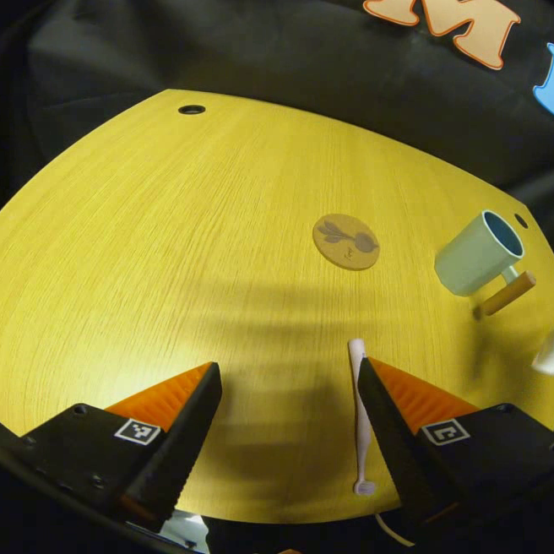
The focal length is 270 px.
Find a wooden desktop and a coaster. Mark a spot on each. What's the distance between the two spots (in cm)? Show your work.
Wooden desktop: pixel (158, 284), depth ≈ 18.5 cm
Coaster: pixel (346, 241), depth ≈ 26.8 cm
Gap in the image plane ≈ 16.1 cm
Depth gap = 26.8 - 18.5 = 8.3 cm
Total distance = √(gap in the image plane² + depth gap²) = √(16.1² + 8.3²) = 18.1 cm
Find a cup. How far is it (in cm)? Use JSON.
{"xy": [479, 251], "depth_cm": 23.8}
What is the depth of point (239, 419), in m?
0.144
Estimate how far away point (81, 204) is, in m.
0.203
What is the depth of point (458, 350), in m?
0.222
